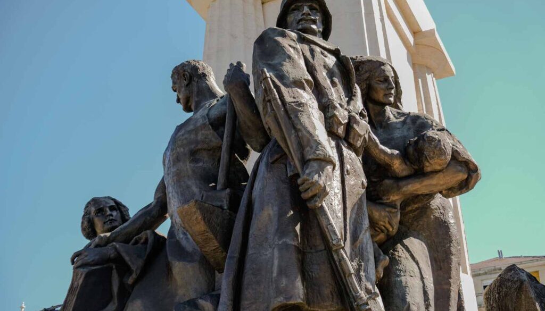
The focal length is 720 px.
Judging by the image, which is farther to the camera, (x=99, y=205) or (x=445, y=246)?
(x=99, y=205)

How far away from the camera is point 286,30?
5.19 meters

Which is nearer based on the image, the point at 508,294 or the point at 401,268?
the point at 401,268

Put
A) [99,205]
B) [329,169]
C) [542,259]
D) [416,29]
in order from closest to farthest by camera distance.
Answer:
[329,169]
[99,205]
[416,29]
[542,259]

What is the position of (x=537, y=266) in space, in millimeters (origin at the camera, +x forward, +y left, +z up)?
(14523, -5350, -2232)

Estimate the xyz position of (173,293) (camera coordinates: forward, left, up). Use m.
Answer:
(5.08, 0.70, -0.98)

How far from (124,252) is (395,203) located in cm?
204

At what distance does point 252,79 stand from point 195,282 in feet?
10.9

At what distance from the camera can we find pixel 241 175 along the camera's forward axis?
212 inches

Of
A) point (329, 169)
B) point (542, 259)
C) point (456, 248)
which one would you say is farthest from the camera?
point (542, 259)

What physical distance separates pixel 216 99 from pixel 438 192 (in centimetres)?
195

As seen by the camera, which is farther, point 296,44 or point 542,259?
point 542,259

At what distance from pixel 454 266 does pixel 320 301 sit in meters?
1.41

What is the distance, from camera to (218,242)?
463cm

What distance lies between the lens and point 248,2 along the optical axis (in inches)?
343

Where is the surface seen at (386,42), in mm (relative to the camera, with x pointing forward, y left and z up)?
(7914, -1254, 1246)

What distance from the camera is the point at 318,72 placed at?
500 cm

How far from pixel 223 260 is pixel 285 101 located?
1121 millimetres

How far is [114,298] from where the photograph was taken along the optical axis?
17.5 ft

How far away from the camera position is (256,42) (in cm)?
511

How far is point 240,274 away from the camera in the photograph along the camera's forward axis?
430 centimetres

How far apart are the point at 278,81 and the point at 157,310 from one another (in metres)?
1.81

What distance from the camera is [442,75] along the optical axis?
964cm
